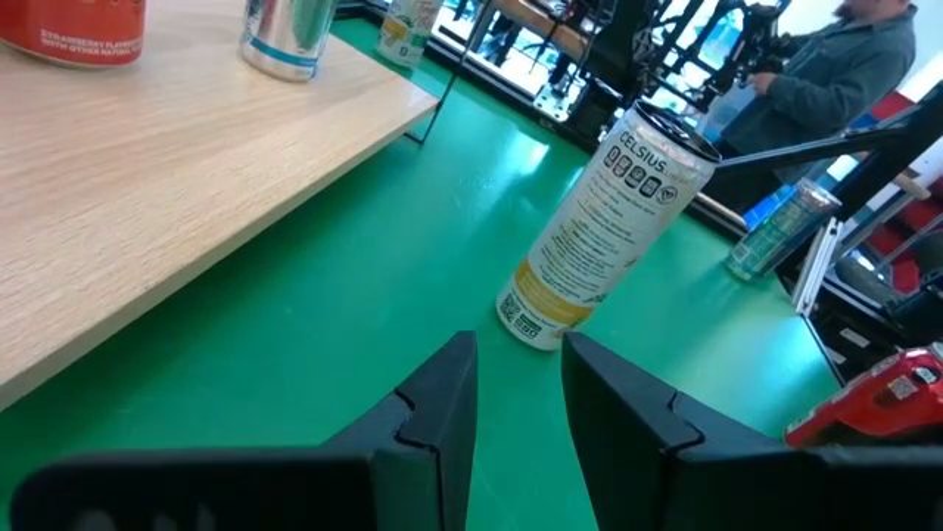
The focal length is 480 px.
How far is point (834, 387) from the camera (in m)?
0.52
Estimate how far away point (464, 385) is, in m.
0.08
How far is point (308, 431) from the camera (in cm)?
21.3
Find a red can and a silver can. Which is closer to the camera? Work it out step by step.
Red can: pixel (77, 31), depth ~ 22.0 cm
Silver can: pixel (286, 22), depth ~ 31.6 cm
Compare the depths: 22.0 < 31.6
Closer: red can
